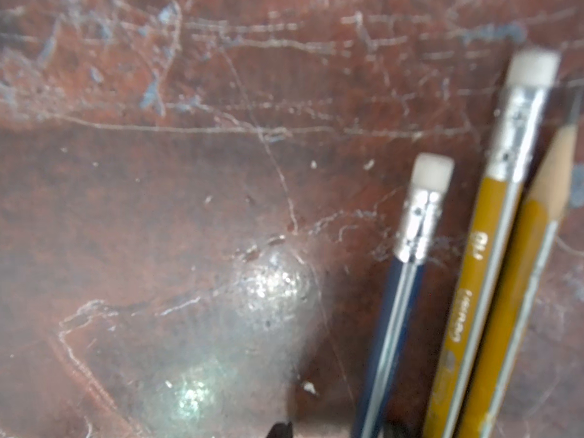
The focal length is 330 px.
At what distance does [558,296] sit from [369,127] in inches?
2.12

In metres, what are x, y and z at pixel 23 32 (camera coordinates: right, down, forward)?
(-0.056, -0.036, 0.082)

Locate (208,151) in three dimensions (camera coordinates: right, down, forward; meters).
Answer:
(-0.018, -0.013, 0.078)

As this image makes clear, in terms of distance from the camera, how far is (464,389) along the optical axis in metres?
0.072

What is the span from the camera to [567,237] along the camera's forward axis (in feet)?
0.200

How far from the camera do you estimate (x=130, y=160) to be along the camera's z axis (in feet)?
0.278

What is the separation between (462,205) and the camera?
6.5 cm

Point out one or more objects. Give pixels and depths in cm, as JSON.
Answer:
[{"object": "dark blue pencil", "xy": [391, 318], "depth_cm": 7.4}, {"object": "counter", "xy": [78, 204], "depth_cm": 9.3}]

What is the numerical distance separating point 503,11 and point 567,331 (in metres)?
0.063

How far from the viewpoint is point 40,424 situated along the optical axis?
0.130 meters

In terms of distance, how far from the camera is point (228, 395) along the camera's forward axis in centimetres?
10.1

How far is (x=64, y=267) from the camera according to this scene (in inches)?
4.00

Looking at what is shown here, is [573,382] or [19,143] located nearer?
[573,382]

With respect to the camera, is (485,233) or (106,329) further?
(106,329)

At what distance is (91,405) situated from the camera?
0.389ft

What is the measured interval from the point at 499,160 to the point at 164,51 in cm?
6.9

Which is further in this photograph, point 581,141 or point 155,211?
point 155,211
